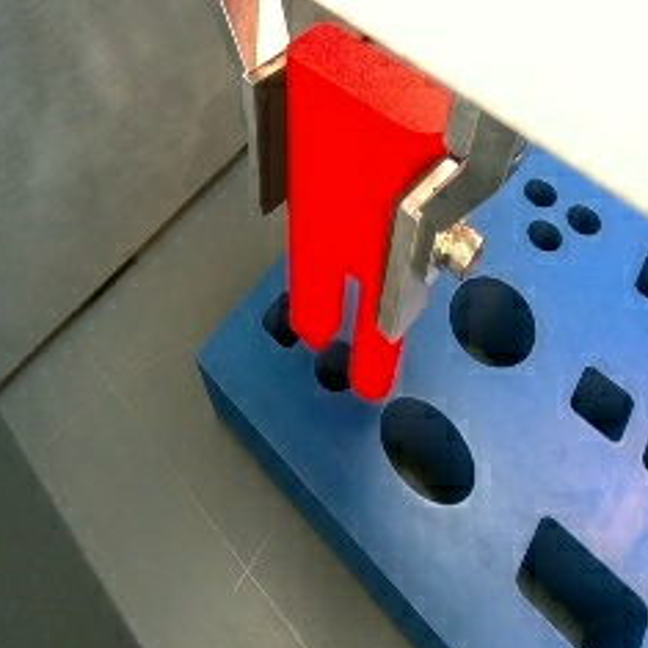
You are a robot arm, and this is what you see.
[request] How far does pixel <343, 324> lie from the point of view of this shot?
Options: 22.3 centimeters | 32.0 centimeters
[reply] 22.3 centimeters
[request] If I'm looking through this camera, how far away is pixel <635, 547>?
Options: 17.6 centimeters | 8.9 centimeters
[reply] 17.6 centimeters
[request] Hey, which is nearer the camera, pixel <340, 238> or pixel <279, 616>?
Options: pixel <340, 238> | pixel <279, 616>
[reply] pixel <340, 238>
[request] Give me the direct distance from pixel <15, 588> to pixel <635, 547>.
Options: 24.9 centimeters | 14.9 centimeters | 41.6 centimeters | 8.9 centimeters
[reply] 24.9 centimeters
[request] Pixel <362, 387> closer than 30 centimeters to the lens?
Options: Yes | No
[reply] Yes
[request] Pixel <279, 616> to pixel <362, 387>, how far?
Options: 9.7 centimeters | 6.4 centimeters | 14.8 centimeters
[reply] 9.7 centimeters
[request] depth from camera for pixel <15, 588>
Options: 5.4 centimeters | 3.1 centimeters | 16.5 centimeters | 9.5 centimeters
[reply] 16.5 centimeters
